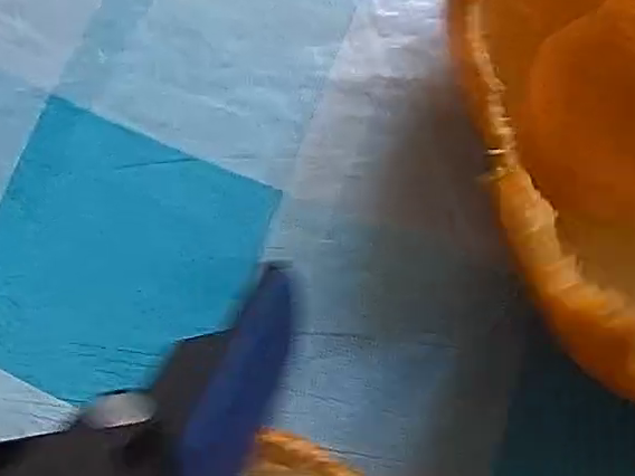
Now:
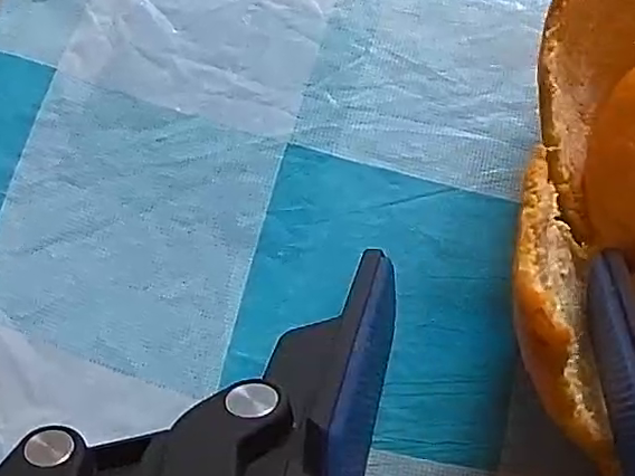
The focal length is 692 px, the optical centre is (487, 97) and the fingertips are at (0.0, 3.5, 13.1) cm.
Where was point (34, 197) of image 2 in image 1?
out of view
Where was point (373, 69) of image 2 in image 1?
[146, 29]
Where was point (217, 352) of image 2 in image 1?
out of view
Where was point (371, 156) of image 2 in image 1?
[123, 116]
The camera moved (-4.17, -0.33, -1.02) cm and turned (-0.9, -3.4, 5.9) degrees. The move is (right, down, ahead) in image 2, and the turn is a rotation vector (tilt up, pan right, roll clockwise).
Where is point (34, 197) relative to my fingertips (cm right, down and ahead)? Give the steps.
Match in image 1: out of view, so can't triangulate
Estimated depth ≈ 11.9 cm
Right of the camera ≈ -9.3 cm
Down from the camera ≈ 2.0 cm
From the fingertips = (right, down, depth) - fingertips = (-9.3, 2.0, 11.9) - (0.0, 3.5, 13.1) = (-9.3, -1.5, -1.2) cm
Would closing now pinch that exact spot? no
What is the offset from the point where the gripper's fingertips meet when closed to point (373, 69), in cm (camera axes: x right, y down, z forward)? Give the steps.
Match in image 1: (146, 29)
Lens distortion: too large to triangulate
Estimated depth ≈ 14.9 cm
Right of the camera = (x - centre x) * depth / focal length = (373 - 487) * 14.9 / 692 = -2.5 cm
Down from the camera = (y - centre y) * depth / focal length = (69 - 97) * 14.9 / 692 = -0.6 cm
From the fingertips = (right, down, depth) - fingertips = (-2.5, -0.6, 14.9) - (0.0, 3.5, 13.1) = (-2.5, -4.1, 1.8) cm
Would closing now pinch that exact spot? no
